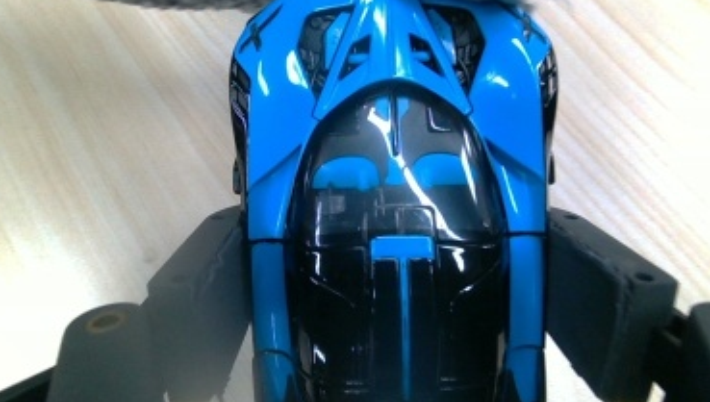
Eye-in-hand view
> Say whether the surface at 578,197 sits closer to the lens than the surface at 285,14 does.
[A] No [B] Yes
[A]
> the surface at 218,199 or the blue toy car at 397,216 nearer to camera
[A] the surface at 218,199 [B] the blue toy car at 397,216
[B]
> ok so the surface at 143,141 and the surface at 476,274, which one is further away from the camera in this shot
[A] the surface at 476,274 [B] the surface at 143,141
[B]
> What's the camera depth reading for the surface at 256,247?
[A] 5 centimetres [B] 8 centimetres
[B]
